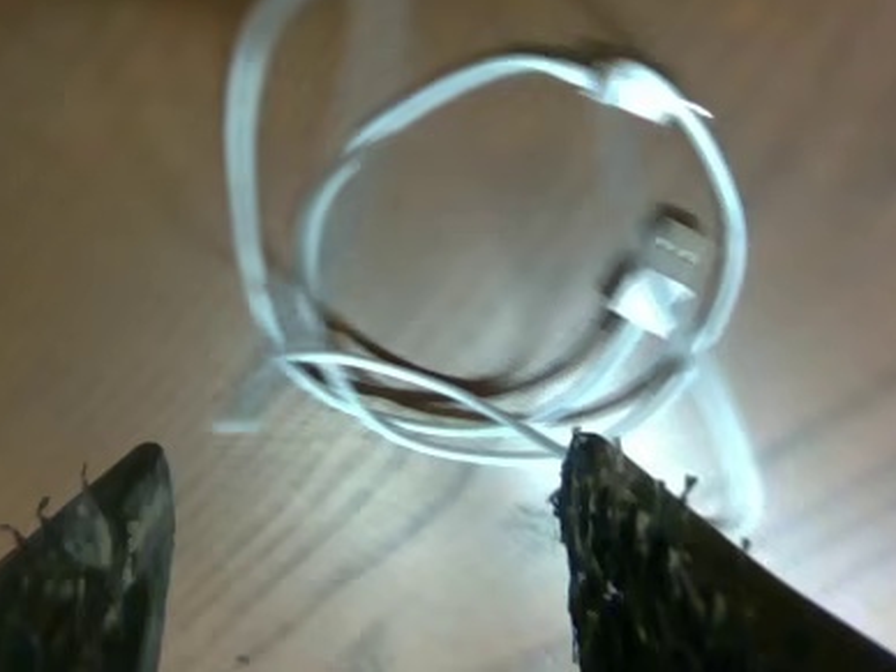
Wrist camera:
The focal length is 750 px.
[request] How far do I need to slide sideways to line up with the white coil seen at (654, 280)? A rough figure will do. Don't use digits.
[reply] Right: seven centimetres
[request] Along the line the hand is pointing, how far ahead of the fingertips does the white coil seen at (654, 280) lie? A rough figure will do. Don't use digits.
[reply] Nine centimetres
